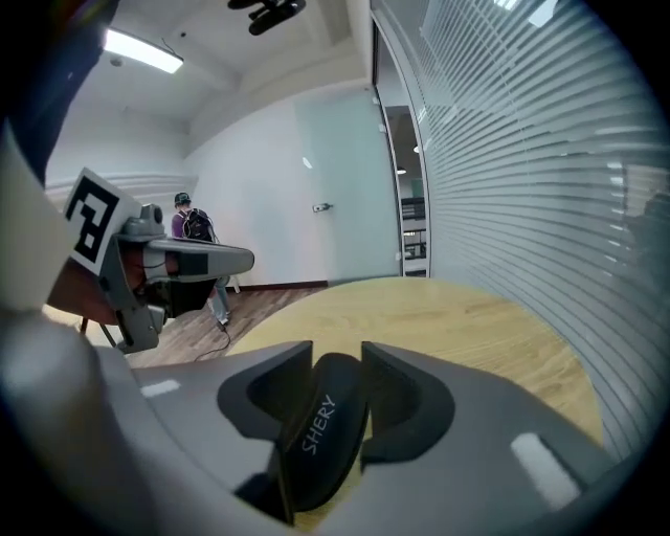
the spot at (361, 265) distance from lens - 5.7 ft
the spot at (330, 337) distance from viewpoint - 0.9 ft
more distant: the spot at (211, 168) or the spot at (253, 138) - The spot at (211, 168)
